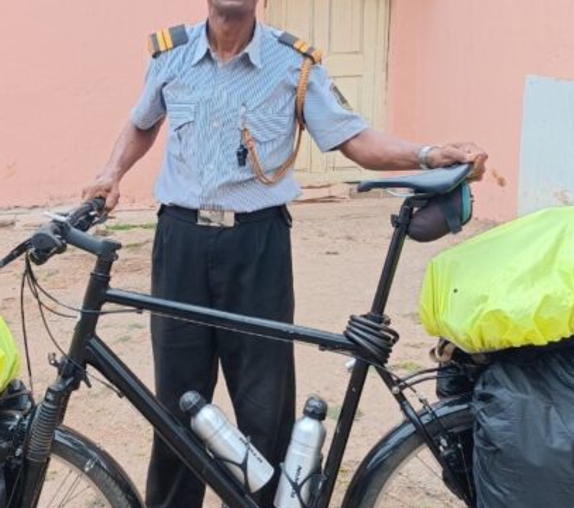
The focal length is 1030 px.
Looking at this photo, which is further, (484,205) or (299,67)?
(484,205)

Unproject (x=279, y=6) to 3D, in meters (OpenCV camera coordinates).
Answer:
(-0.06, -2.17, 9.07)

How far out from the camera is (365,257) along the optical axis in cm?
735

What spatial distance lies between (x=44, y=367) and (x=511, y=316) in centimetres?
323

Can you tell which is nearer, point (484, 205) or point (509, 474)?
point (509, 474)

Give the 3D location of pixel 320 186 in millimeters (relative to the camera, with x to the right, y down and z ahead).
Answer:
(304, -605, 9331)

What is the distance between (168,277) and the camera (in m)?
2.81

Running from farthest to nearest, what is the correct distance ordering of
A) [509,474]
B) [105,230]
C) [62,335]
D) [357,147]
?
[105,230], [62,335], [357,147], [509,474]

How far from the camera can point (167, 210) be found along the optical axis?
2840 millimetres

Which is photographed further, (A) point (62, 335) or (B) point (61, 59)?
(B) point (61, 59)

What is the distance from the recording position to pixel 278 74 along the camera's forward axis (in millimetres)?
2766

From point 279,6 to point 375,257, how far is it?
2883mm

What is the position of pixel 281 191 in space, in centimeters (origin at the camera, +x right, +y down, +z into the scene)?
(-2, -17, 280)

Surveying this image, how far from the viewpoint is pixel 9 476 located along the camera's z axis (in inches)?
93.1

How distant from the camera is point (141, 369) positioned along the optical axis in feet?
16.1

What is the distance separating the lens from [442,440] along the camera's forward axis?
8.03ft

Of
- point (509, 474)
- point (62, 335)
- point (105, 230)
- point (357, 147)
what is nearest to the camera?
point (509, 474)

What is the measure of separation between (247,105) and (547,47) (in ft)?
17.1

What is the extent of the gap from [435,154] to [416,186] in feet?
0.62

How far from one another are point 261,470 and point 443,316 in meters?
0.60

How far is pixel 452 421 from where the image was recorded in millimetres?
2436

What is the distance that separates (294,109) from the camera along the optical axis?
280 centimetres

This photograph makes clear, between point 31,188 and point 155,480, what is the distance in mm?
6013
